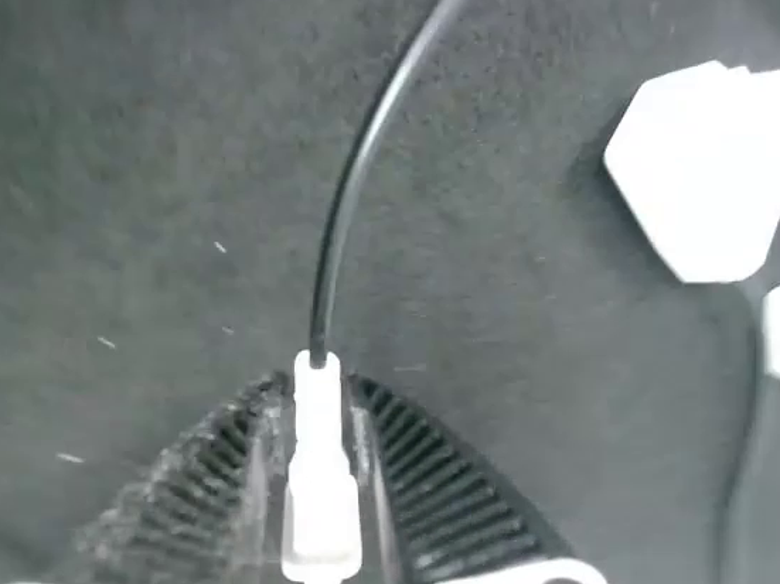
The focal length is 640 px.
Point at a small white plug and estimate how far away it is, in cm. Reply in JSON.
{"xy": [317, 471], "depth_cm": 12.0}
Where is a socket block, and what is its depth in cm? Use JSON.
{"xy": [700, 168], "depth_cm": 15.0}
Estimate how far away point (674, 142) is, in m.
0.147
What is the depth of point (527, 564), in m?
0.082
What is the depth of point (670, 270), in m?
0.184
